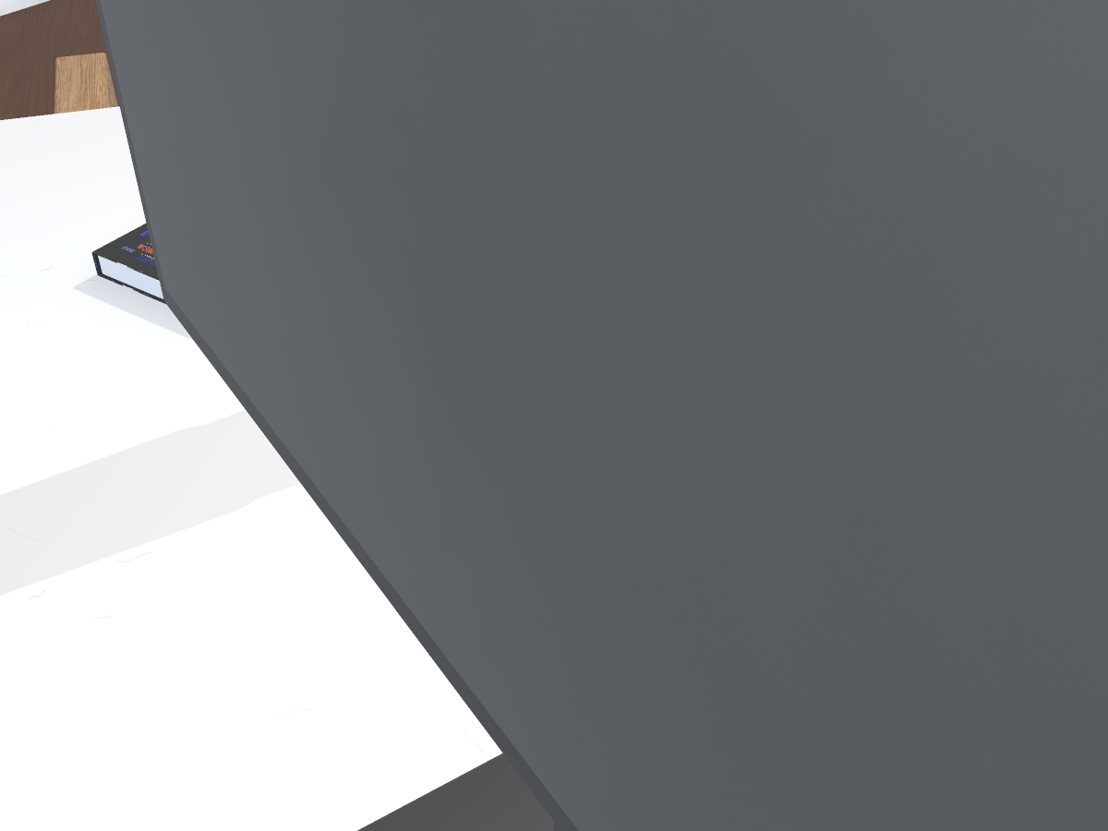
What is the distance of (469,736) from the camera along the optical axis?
47.8 centimetres

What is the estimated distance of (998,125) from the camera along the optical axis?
12.3 centimetres

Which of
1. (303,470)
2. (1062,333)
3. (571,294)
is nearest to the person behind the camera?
(1062,333)

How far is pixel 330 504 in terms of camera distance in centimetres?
39.1

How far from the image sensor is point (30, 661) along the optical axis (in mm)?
507

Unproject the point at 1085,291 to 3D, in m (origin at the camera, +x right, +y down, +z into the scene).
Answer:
(0.053, -0.012, 0.121)

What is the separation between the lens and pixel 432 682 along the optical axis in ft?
1.64

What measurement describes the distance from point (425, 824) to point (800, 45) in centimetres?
35.6

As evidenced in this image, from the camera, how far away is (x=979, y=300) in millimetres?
133

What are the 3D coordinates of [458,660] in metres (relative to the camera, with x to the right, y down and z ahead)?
(-0.026, 0.067, 0.333)

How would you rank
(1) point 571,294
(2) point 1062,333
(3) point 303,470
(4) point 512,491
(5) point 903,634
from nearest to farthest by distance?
(2) point 1062,333
(5) point 903,634
(1) point 571,294
(4) point 512,491
(3) point 303,470

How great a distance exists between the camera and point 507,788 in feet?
1.47

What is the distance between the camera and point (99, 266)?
745mm

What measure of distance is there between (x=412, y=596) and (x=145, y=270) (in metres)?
0.44

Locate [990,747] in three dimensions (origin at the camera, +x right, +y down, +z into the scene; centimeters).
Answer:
(5.6, 4.3, 15.7)

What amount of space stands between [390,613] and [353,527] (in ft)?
0.53

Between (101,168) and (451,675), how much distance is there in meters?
0.64

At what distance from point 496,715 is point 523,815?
13.4 centimetres

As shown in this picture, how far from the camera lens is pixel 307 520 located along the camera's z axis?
576 millimetres

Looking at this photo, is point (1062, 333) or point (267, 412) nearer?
point (1062, 333)

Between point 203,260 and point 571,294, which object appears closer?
point 571,294

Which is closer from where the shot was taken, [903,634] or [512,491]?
[903,634]
